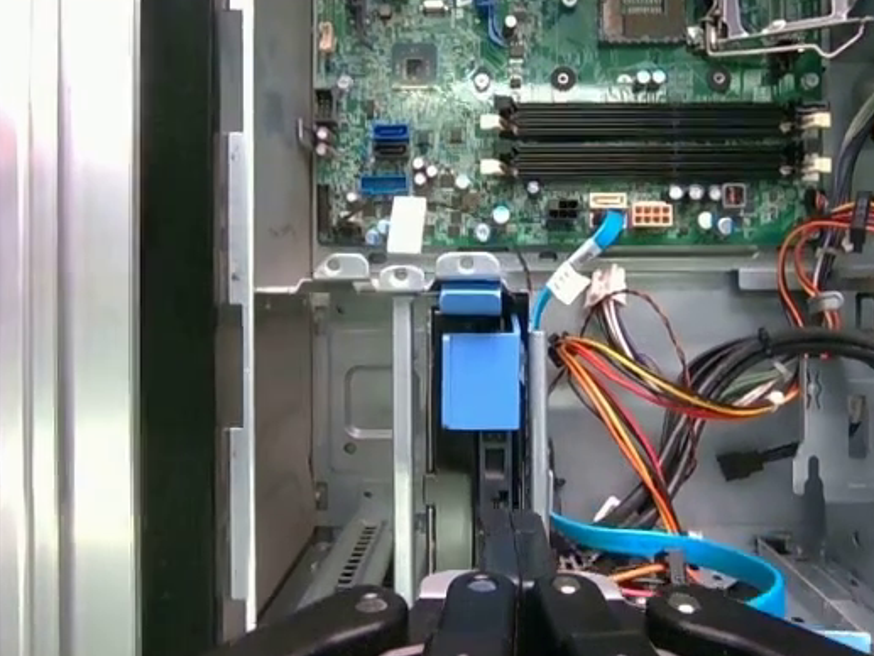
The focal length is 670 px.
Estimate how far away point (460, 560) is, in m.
0.184
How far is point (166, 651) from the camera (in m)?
0.165
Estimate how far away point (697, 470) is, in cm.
33.4
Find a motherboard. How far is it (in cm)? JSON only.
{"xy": [519, 76], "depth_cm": 32.1}
